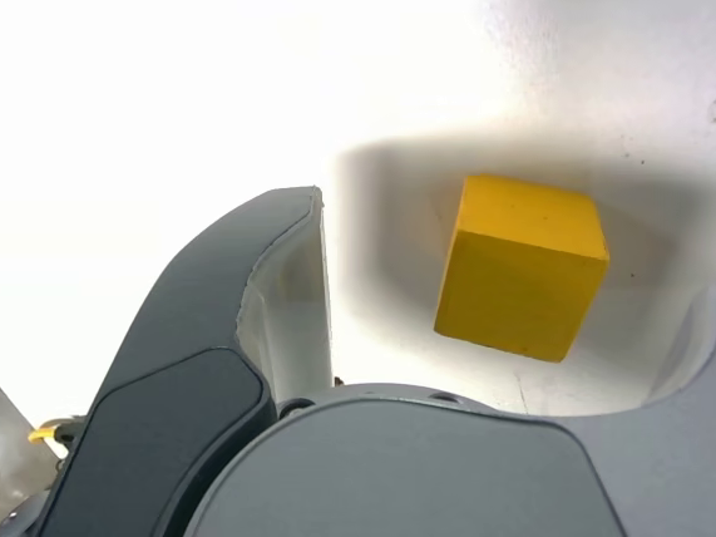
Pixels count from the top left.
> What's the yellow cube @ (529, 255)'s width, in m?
0.040
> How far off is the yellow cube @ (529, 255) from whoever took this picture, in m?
0.134
